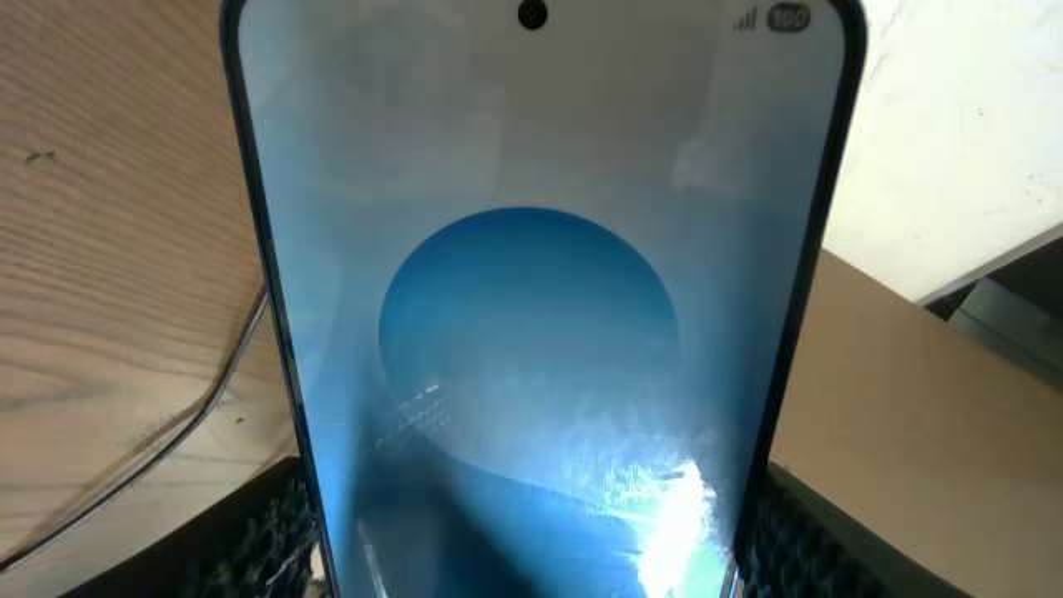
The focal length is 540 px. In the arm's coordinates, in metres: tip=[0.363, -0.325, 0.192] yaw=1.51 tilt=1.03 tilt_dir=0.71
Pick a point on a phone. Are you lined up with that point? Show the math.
Phone: pixel (540, 166)
Going straight down, the gripper lands at: (530, 490)
Offset right in the image ≈ 0.028 m
Offset up in the image ≈ 0.043 m
Image right, in the arm's axes = (cos(yaw), sin(yaw)) = (cos(1.51), sin(1.51)) = (0.061, 0.998)
Image up, in the arm's axes = (-sin(yaw), cos(yaw)) = (-0.998, 0.061)
Move = offset right * image right + offset up * image up = 0.028 * (0.061, 0.998) + 0.043 * (-0.998, 0.061) = (-0.041, 0.031) m
Goal = tip + move = (0.363, -0.325) + (-0.041, 0.031) = (0.322, -0.294) m
Length of the move = sqrt((-0.041)^2 + 0.031^2) = 0.051 m
Lined up (within 0.02 m)? 0.051 >= 0.02, so no
